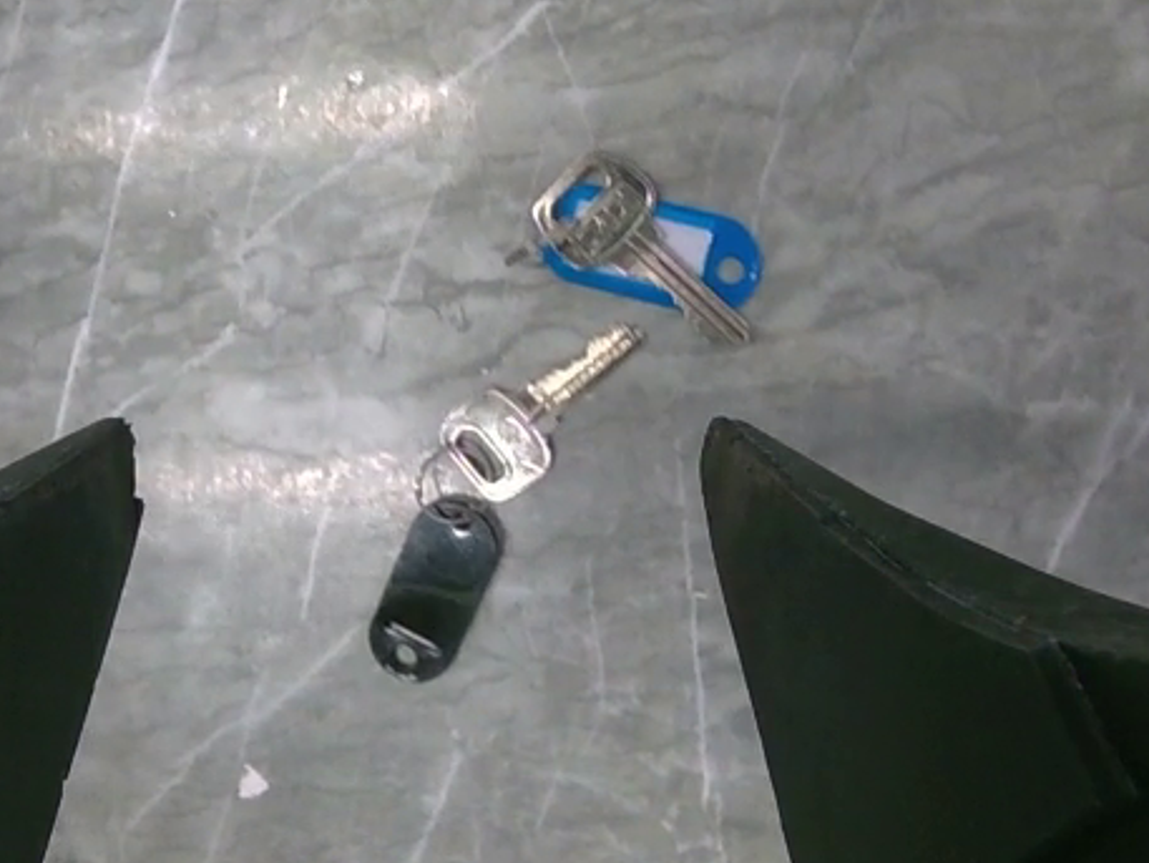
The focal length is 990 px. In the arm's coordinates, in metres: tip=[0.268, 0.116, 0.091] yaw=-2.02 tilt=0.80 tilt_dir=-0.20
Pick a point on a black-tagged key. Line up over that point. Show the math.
Black-tagged key: pixel (496, 446)
Going straight down, the gripper lands at: (519, 364)
Offset right in the picture ≈ -0.005 m
Offset up in the picture ≈ -0.019 m
Picture right, in the arm's axes = (cos(yaw), sin(yaw)) = (cos(-2.02), sin(-2.02)) = (-0.434, -0.901)
Picture up, in the arm's axes = (-sin(yaw), cos(yaw)) = (0.901, -0.434)
Move = offset right × picture right + offset up × picture up = -0.005 × (-0.434, -0.901) + (-0.019) × (0.901, -0.434) = (-0.015, 0.013) m
Goal = tip + move = (0.268, 0.116) + (-0.015, 0.013) = (0.253, 0.129) m
Length of the move = √((-0.015)² + 0.013²) = 0.01985 m
Lined up to begin with (within 0.02 m)? 0.01985 < 0.02, so yes
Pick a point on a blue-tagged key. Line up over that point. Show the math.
Blue-tagged key: pixel (647, 245)
Going straight down, the gripper lands at: (519, 364)
Offset right in the picture ≈ 0.029 m
Offset up in the picture ≈ 0.027 m
Picture right, in the arm's axes = (cos(yaw), sin(yaw)) = (cos(-2.02), sin(-2.02)) = (-0.434, -0.901)
Picture up, in the arm's axes = (-sin(yaw), cos(yaw)) = (0.901, -0.434)
Move = offset right × picture right + offset up × picture up = 0.029 × (-0.434, -0.901) + 0.027 × (0.901, -0.434) = (0.012, -0.038) m
Goal = tip + move = (0.268, 0.116) + (0.012, -0.038) = (0.280, 0.078) m
Length of the move = √(0.012² + (-0.038)²) = 0.040 m
Lined up to begin with (within 0.02 m)? 0.040 ≥ 0.02, so no
